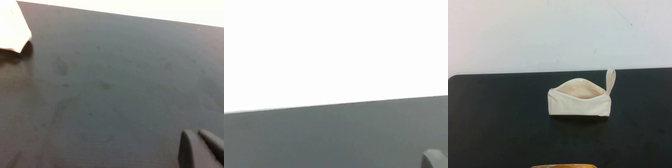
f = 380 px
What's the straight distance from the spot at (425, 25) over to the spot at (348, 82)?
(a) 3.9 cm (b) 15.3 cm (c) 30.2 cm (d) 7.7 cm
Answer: b
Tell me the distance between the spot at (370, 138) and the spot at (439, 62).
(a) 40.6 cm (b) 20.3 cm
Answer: b
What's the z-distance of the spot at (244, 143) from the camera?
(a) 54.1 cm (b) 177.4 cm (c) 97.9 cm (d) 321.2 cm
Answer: a
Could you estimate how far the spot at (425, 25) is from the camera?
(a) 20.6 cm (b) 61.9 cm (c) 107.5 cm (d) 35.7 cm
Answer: b
